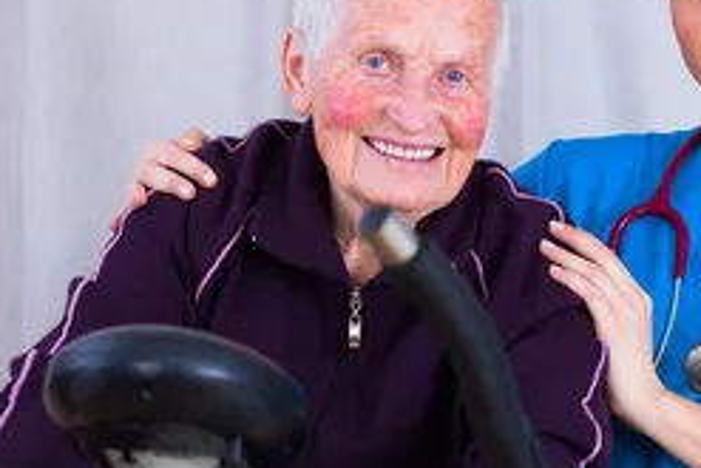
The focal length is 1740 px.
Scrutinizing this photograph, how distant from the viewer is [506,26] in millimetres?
1737

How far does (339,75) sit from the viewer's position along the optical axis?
166cm

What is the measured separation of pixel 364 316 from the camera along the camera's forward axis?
164cm

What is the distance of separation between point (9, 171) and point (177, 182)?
80 centimetres

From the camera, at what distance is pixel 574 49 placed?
2.42 m

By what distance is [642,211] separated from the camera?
1888mm

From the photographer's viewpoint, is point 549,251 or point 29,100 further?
point 29,100

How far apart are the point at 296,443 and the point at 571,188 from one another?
1.02 metres

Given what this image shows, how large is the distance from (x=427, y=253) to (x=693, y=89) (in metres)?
1.66

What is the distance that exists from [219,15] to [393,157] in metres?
0.86

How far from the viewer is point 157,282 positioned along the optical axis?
165 cm

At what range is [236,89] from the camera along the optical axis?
2463 millimetres

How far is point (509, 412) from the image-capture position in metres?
0.90

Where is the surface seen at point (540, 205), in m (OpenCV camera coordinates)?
(0.19, -0.03, 1.76)

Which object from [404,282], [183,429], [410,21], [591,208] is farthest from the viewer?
[591,208]

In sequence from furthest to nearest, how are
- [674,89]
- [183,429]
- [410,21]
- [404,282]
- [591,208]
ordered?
[674,89] > [591,208] > [410,21] > [183,429] > [404,282]

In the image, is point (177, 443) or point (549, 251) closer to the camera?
point (177, 443)

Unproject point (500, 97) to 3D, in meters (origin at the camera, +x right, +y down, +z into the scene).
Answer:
(0.21, -0.19, 2.43)

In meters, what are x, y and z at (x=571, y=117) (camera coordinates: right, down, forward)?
(0.31, -0.16, 2.43)

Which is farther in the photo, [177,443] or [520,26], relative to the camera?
[520,26]

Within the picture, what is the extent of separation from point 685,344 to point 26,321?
3.41 feet

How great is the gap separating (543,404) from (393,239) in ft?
2.46

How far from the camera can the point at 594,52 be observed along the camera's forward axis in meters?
2.42
